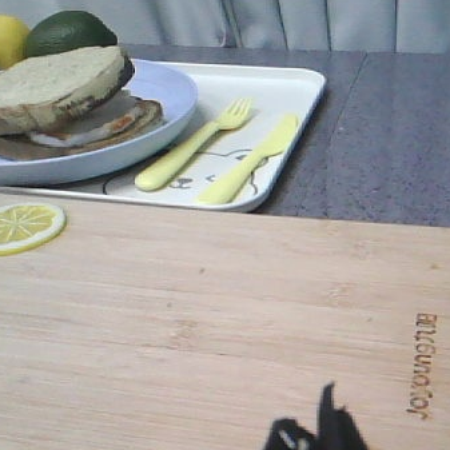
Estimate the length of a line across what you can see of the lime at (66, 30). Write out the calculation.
Actual span ≈ 7.3 cm
Endpoints: (27, 37), (105, 25)
Apparent span = √((105 − 27)² + (37 − 25)²) = 79 px
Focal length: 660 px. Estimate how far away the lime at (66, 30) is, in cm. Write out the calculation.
Distance from the camera = focal length × actual span ÷ apparent span = 660 × 7.3 ÷ 79 = 61.0 cm
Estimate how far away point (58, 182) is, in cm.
47.0
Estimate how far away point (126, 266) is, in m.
0.38
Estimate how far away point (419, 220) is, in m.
0.44
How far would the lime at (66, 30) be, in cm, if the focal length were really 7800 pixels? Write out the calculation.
Distance from the camera = focal length × actual span ÷ apparent span = 7800 × 7.3 ÷ 79 = 720.8 cm
